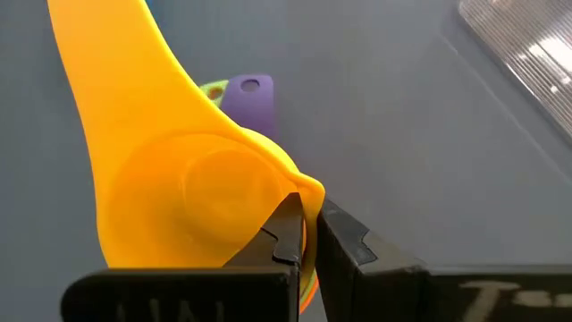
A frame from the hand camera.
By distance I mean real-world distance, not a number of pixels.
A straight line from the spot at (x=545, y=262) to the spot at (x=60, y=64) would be 355 millimeters long.
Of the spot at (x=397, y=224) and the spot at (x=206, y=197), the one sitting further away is the spot at (x=397, y=224).
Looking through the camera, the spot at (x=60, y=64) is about 223 millimeters away.
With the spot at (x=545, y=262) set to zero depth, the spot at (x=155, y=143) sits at -57 millimeters.
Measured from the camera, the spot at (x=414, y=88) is 194 millimeters away.
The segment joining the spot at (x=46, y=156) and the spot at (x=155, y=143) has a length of 159 millimeters.
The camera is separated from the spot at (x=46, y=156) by 207 millimeters.
